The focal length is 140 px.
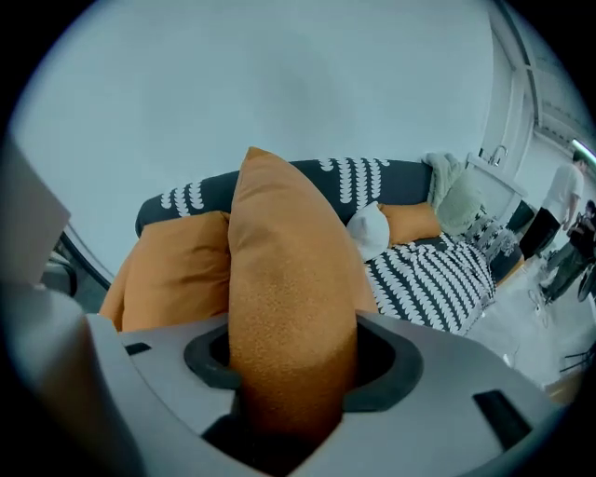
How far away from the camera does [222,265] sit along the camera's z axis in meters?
0.357

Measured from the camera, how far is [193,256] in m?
0.327

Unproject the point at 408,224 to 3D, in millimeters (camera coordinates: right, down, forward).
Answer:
(441, -53, 492)

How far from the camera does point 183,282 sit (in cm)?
28.6

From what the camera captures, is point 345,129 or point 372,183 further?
point 372,183

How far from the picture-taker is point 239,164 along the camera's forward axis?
0.438 metres

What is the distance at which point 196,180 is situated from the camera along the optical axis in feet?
1.400

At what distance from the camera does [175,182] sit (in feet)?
1.328

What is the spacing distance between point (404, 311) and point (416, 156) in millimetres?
718

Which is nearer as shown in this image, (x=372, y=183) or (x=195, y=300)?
(x=195, y=300)

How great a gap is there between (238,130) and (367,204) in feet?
1.750

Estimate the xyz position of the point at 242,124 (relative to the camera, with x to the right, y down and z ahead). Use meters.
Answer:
(-0.183, -0.360, 0.357)

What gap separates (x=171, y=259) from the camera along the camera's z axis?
0.313m

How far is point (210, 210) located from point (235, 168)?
6.65 inches

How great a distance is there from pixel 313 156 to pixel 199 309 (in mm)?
580

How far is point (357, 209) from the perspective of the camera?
52.5 cm

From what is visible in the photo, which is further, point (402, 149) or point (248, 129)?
point (402, 149)
